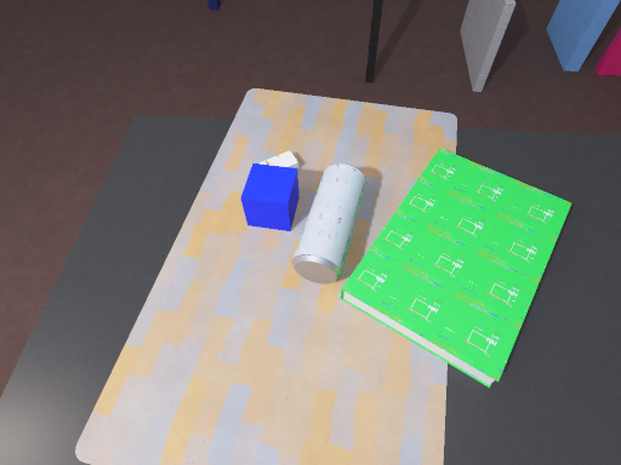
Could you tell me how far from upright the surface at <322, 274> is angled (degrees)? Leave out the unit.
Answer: 0
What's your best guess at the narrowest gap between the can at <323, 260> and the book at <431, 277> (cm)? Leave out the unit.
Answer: 0.7
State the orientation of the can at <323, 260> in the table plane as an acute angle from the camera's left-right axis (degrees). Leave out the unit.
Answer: 74
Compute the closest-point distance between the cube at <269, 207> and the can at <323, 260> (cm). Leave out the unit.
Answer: 2.0
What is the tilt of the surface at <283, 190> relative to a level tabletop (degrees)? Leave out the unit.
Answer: 1
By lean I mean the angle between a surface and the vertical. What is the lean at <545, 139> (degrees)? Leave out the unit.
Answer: 90
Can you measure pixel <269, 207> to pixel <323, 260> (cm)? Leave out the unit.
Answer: 9.2
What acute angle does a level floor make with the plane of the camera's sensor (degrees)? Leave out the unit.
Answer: 34
